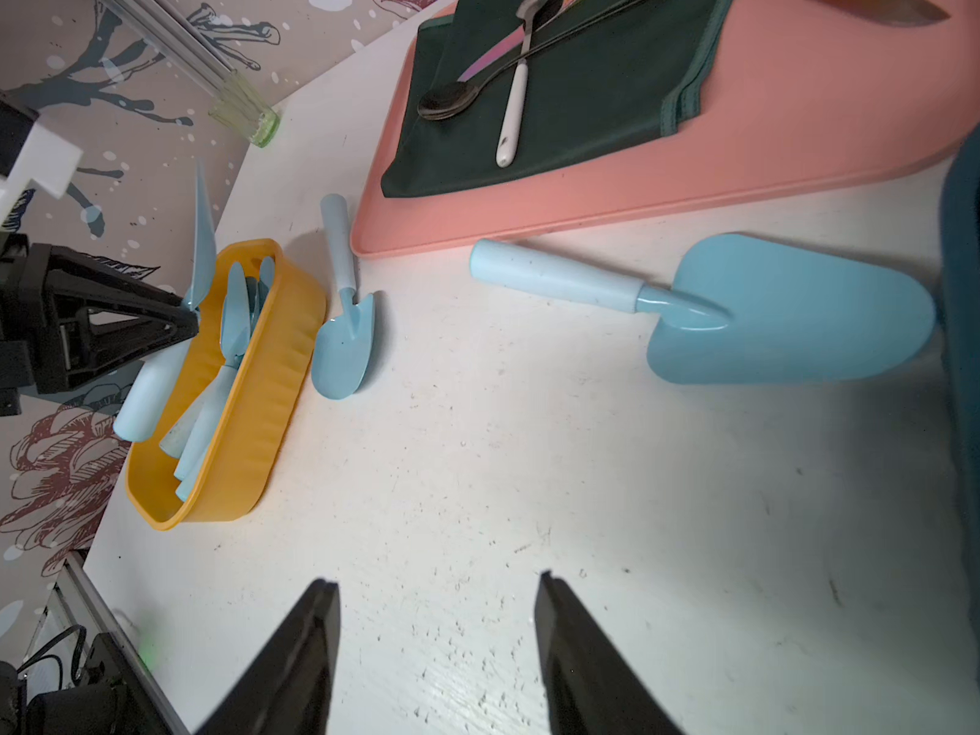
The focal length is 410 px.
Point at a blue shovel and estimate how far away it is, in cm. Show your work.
Location: (771, 312)
Edge pixels: (702, 241), (703, 383)
Size in pixels = √((703 − 702)² + (383 − 241)²) = 142 px
Actual size ≈ 6.8 cm
Distance = focal length × actual size ÷ size in pixels = 410 × 6.8 ÷ 142 = 19.6 cm
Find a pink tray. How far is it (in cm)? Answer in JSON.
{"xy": [841, 100], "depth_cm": 19.4}
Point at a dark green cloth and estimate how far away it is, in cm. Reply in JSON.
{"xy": [616, 82], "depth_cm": 26.9}
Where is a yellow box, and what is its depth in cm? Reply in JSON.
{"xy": [256, 414], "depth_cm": 34.2}
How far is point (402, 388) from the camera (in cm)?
30.7
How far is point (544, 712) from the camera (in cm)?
18.9
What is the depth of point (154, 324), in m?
0.283
